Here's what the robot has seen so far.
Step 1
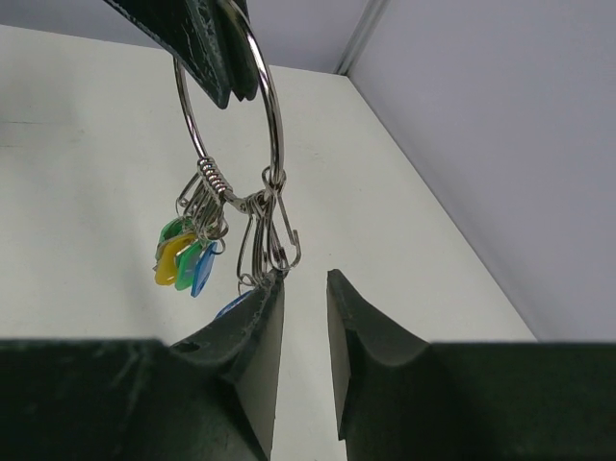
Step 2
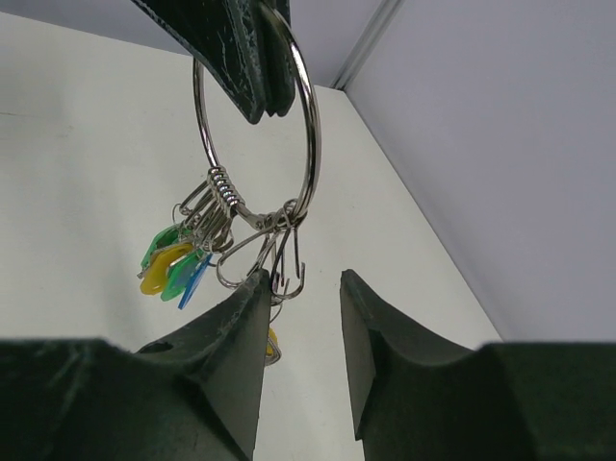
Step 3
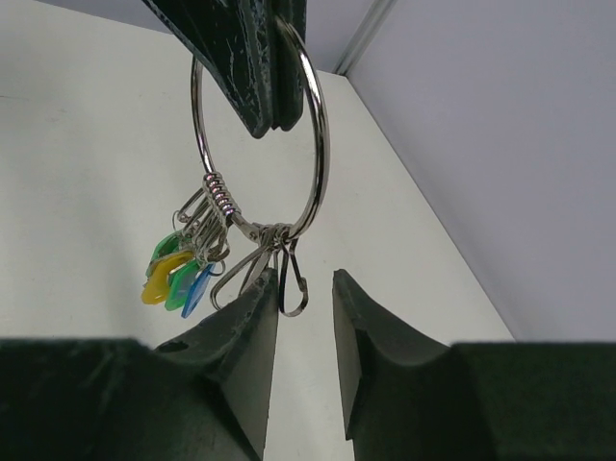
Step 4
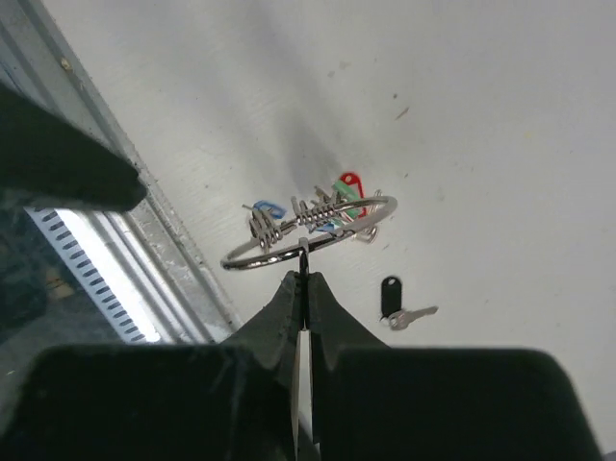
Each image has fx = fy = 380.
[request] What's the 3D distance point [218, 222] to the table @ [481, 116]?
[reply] About 26.4 cm.
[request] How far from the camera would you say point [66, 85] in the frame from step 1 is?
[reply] About 51.3 cm.
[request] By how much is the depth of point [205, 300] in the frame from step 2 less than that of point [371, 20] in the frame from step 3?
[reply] 40.2 cm.
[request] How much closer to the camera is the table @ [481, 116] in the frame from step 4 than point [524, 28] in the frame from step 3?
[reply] 25.0 cm.
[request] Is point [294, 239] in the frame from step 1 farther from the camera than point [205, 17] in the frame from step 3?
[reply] Yes.
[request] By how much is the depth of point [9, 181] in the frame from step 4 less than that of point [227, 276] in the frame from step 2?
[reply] 37.8 cm.
